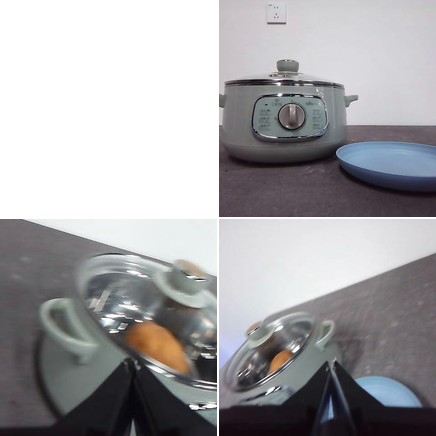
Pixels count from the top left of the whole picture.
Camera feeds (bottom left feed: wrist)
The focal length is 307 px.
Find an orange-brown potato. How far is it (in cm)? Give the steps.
Location: (157, 344)
Opposite edges: (128, 329), (187, 358)
Size in pixels = sqrt((187 - 128)^2 + (358 - 329)^2) = 66 px
Physical size ≈ 8.1 cm
Depth = focal length * physical size / size in pixels = 307 * 8.1 / 66 = 37.7 cm
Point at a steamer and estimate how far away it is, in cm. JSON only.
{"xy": [73, 367], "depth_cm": 29.5}
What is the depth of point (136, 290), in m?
0.453
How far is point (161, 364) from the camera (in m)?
0.269
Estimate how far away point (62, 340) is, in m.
0.266
